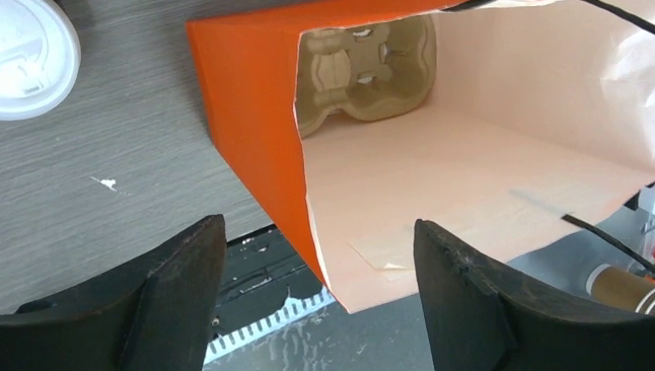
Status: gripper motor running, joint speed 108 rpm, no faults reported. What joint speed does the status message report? 108 rpm
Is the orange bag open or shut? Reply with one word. Open
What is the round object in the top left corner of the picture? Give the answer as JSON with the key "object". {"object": "white plastic lid"}
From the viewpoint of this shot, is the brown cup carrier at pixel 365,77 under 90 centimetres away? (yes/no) yes
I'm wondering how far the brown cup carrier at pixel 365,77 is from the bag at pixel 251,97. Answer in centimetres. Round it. roughly 23 centimetres
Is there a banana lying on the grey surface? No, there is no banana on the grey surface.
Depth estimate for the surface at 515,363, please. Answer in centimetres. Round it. roughly 7 centimetres
